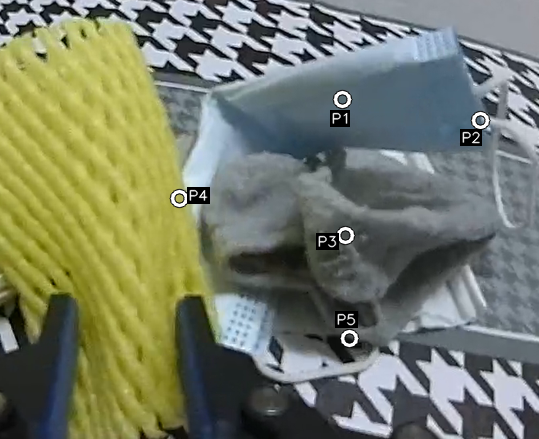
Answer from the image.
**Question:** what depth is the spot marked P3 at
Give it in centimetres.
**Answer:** 12.2 cm

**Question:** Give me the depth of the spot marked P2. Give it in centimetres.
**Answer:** 13.8 cm

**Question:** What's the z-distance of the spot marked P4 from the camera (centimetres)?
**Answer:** 12.4 cm

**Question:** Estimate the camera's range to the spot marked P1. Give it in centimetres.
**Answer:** 15.3 cm

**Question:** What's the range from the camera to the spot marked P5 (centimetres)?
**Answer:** 15.3 cm

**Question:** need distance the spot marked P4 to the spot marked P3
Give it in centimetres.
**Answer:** 4.3 cm

